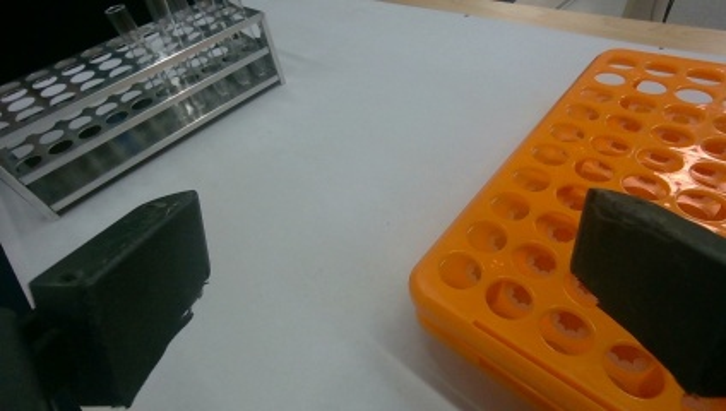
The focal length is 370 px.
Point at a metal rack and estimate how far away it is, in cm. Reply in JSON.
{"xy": [142, 79], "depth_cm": 32.0}
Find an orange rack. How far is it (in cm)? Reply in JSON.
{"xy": [629, 137], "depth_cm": 19.8}
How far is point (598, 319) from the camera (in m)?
0.137
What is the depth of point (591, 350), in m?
0.131
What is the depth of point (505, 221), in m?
0.173
